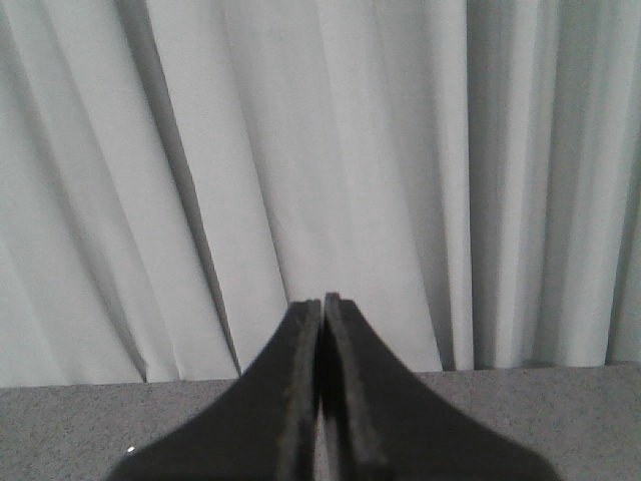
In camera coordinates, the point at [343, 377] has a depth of 8.1 cm.
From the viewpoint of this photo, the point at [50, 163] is 59.9 cm away.
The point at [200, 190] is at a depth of 56.9 cm.
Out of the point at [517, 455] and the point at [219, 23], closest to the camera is the point at [517, 455].
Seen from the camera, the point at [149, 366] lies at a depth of 70.1 cm.
